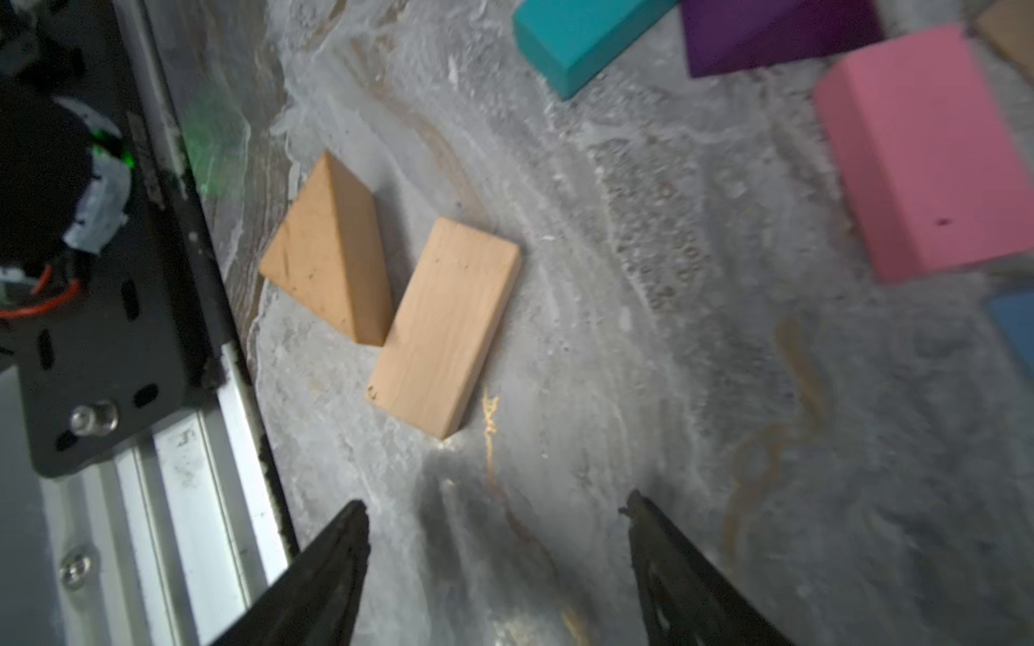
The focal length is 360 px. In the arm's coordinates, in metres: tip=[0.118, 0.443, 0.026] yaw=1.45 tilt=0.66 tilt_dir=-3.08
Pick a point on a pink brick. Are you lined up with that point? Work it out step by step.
Pink brick: at (906, 72)
Where the gripper would land if it went straight down: (510, 501)
Gap right in the image ≈ 0.109 m
Gap up in the image ≈ 0.111 m
Image right, in the arm's axes = (cos(yaw), sin(yaw)) = (cos(1.45), sin(1.45)) = (0.121, 0.993)
Image up, in the arm's axes = (-sin(yaw), cos(yaw)) = (-0.993, 0.121)
Move = gap right × image right + gap up × image up = 0.109 × (0.121, 0.993) + 0.111 × (-0.993, 0.121) = (-0.097, 0.122) m
Goal = tip + move = (0.118, 0.443) + (-0.097, 0.122) = (0.021, 0.565) m
Length of the move = √((-0.097)² + 0.122²) = 0.156 m
Lined up (within 0.02 m)? 0.156 ≥ 0.02, so no
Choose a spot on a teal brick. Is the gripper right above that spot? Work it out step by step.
Teal brick: at (572, 34)
Where the gripper would land if it went straight down: (510, 501)
Gap right in the image ≈ 0.022 m
Gap up in the image ≈ 0.138 m
Image right, in the arm's axes = (cos(yaw), sin(yaw)) = (cos(1.45), sin(1.45)) = (0.121, 0.993)
Image up, in the arm's axes = (-sin(yaw), cos(yaw)) = (-0.993, 0.121)
Move = gap right × image right + gap up × image up = 0.022 × (0.121, 0.993) + 0.138 × (-0.993, 0.121) = (-0.134, 0.039) m
Goal = tip + move = (0.118, 0.443) + (-0.134, 0.039) = (-0.016, 0.482) m
Length of the move = √((-0.134)² + 0.039²) = 0.140 m
Lined up (within 0.02 m)? 0.140 ≥ 0.02, so no
